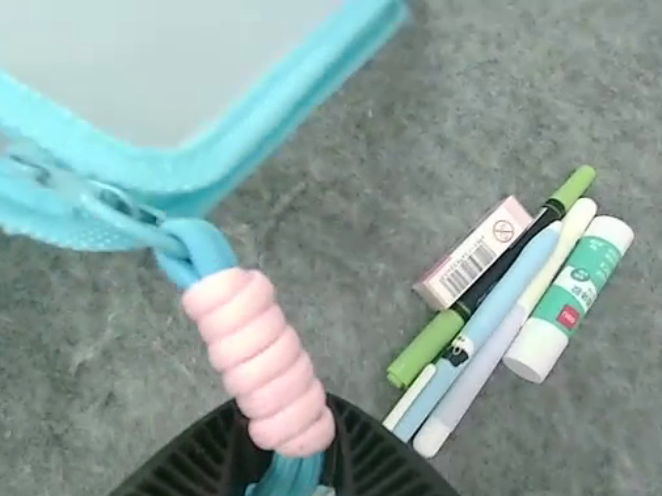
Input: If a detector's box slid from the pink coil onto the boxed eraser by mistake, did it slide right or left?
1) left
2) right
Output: 2
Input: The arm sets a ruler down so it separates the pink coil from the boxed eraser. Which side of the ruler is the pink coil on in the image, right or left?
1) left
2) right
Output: 1
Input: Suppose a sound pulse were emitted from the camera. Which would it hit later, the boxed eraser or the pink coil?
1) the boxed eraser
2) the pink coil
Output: 1
